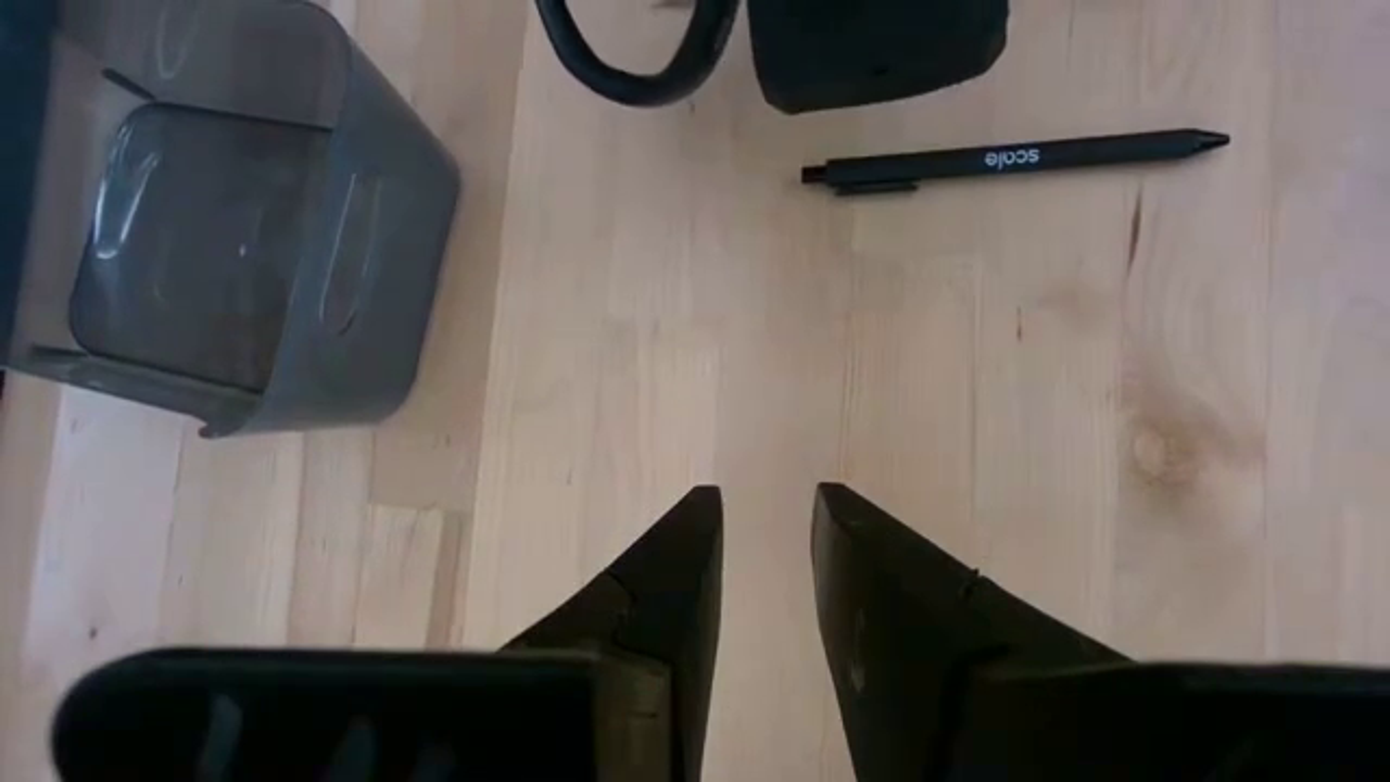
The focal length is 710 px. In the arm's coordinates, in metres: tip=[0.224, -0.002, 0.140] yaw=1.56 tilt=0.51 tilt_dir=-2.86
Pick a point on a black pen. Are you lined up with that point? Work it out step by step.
Black pen: at (885, 172)
Where the gripper would land: (798, 508)
Error right in the image: about 0.036 m
Error up in the image: about 0.122 m
Image right, in the arm's axes = (cos(yaw), sin(yaw)) = (cos(1.56), sin(1.56)) = (0.011, 1.000)
Image up, in the arm's axes = (-sin(yaw), cos(yaw)) = (-1.000, 0.011)
Move = error right * image right + error up * image up = 0.036 * (0.011, 1.000) + 0.122 * (-1.000, 0.011) = (-0.122, 0.037) m
New position = tip + move = (0.224, -0.002) + (-0.122, 0.037) = (0.102, 0.035) m
Distance to move = sqrt((-0.122)^2 + 0.037^2) = 0.127 m
Lined up (within 0.02 m)? 0.127 >= 0.02, so no
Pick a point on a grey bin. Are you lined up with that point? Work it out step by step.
Grey bin: at (244, 183)
Where the gripper would land: (798, 508)
Error right in the image: about -0.242 m
Error up in the image: about 0.145 m
Image right, in the arm's axes = (cos(yaw), sin(yaw)) = (cos(1.56), sin(1.56)) = (0.011, 1.000)
Image up, in the arm's axes = (-sin(yaw), cos(yaw)) = (-1.000, 0.011)
Move = error right * image right + error up * image up = -0.242 * (0.011, 1.000) + 0.145 * (-1.000, 0.011) = (-0.148, -0.240) m
New position = tip + move = (0.224, -0.002) + (-0.148, -0.240) = (0.076, -0.242) m
Distance to move = sqrt((-0.148)^2 + (-0.240)^2) = 0.282 m
Lined up (within 0.02 m)? 0.282 >= 0.02, so no
